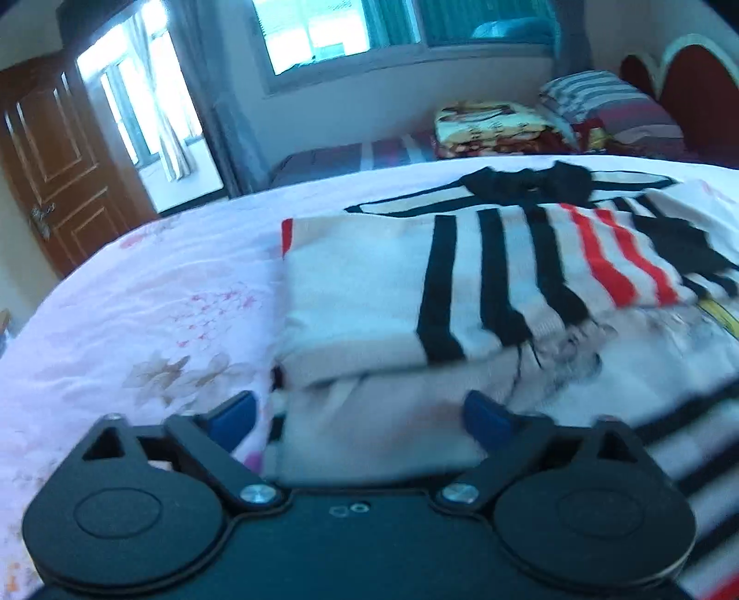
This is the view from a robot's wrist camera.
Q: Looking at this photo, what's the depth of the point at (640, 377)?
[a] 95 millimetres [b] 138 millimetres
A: b
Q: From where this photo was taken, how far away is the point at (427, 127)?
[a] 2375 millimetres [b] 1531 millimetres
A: b
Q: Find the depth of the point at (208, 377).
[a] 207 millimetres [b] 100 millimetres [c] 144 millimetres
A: a
